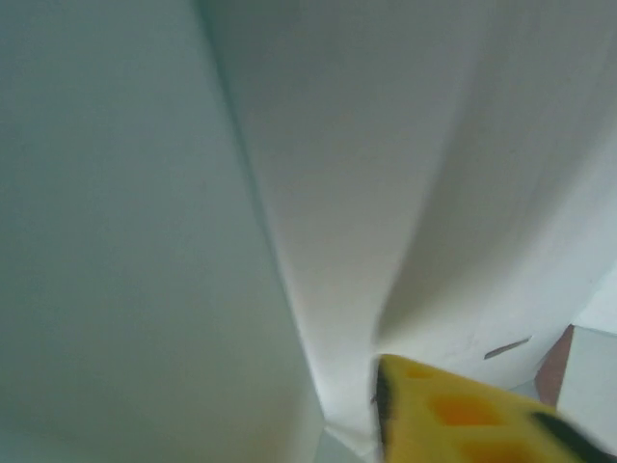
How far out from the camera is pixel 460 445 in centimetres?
5.8

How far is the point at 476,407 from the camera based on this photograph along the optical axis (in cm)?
6.6

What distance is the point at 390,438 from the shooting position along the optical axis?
0.213ft

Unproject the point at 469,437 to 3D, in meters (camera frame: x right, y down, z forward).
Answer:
(0.024, 0.032, 0.058)

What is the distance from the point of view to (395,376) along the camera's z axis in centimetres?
7.7

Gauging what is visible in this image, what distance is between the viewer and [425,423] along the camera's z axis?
0.196 ft

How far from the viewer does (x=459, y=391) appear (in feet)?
0.231

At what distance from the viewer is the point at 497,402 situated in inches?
2.60

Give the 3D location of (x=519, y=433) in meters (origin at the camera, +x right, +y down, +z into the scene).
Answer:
(0.032, 0.032, 0.057)

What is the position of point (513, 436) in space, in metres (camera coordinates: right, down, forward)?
(0.031, 0.032, 0.057)

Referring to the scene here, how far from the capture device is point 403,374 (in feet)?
0.256

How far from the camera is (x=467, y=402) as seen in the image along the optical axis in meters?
0.069
